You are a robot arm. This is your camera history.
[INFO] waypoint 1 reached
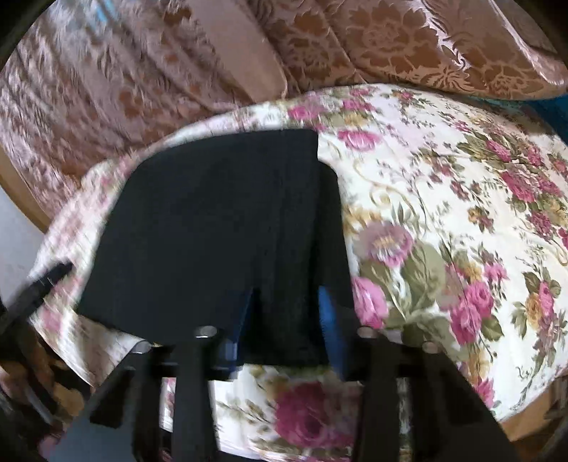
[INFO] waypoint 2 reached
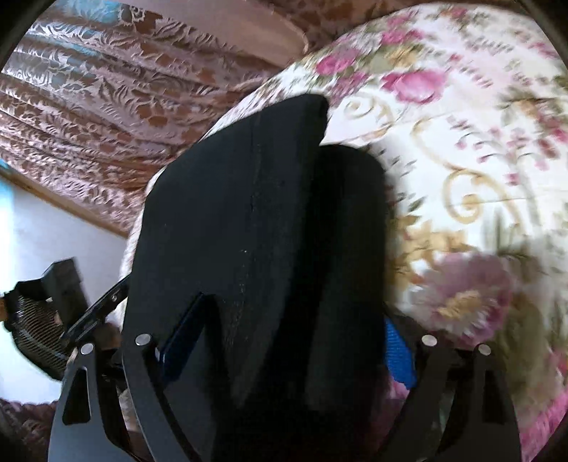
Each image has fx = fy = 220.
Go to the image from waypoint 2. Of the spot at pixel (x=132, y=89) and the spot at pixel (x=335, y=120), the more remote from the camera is the spot at pixel (x=132, y=89).
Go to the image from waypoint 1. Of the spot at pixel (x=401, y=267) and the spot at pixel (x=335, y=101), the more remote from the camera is the spot at pixel (x=335, y=101).
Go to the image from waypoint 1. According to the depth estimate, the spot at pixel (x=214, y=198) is 0.173 metres from the camera.
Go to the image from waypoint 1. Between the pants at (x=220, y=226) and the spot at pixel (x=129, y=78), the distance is 0.549 metres.
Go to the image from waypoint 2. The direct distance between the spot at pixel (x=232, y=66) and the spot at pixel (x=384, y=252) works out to 0.458 metres.
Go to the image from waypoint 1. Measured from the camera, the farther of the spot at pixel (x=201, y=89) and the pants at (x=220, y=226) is the spot at pixel (x=201, y=89).
